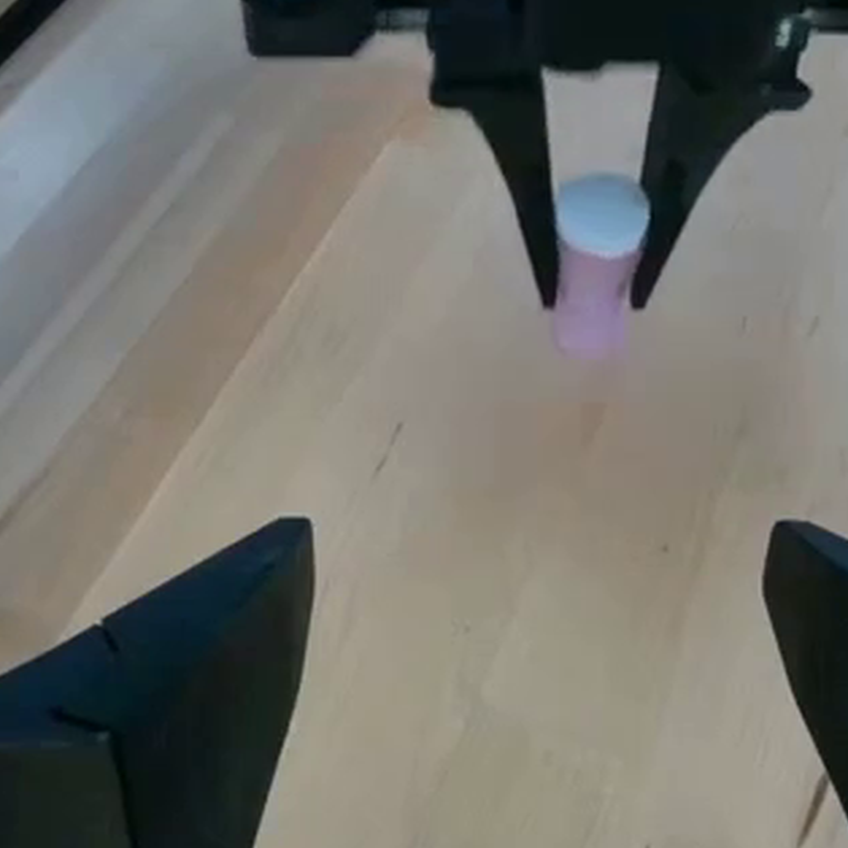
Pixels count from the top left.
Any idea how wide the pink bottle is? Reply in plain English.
Roughly 2.2 cm.

